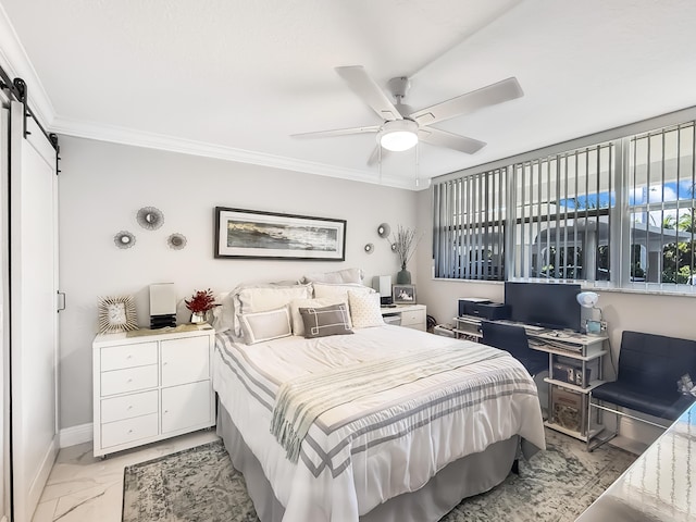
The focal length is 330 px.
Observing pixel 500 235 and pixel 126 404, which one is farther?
pixel 500 235

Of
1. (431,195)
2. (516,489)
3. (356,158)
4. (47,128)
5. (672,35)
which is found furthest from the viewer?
(431,195)

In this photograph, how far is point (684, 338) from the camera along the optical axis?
8.10ft

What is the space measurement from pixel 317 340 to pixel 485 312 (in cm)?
183

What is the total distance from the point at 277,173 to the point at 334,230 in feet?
3.00

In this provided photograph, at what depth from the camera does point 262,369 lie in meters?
2.08

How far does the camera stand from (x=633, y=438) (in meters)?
2.69

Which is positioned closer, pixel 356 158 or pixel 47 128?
pixel 47 128

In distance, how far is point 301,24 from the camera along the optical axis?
5.10 ft

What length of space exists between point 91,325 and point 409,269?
363 cm

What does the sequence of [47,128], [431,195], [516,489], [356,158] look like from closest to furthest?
[516,489]
[47,128]
[356,158]
[431,195]

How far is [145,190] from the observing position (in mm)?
2930

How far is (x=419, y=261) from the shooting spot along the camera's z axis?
476 centimetres

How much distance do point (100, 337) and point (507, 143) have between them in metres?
3.86

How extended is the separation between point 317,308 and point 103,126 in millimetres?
2288

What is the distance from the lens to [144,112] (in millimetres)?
2475

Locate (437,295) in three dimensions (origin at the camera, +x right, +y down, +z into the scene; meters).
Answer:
(1.20, 0.46, 4.46)

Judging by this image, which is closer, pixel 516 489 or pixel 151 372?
pixel 516 489

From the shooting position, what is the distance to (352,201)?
4195 mm

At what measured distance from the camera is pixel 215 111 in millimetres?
2461

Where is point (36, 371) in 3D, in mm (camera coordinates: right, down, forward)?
(-1916, 679, 2047)

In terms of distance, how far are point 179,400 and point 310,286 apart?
4.84ft

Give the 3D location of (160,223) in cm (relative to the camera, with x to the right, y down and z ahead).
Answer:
(-168, -34, 298)
